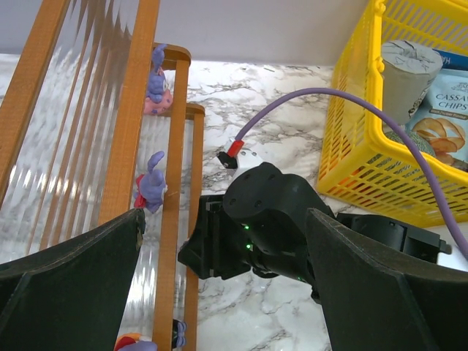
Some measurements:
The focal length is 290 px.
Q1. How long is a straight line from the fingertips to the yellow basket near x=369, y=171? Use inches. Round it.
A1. 15 inches

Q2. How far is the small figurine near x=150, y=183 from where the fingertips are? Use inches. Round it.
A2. 7 inches

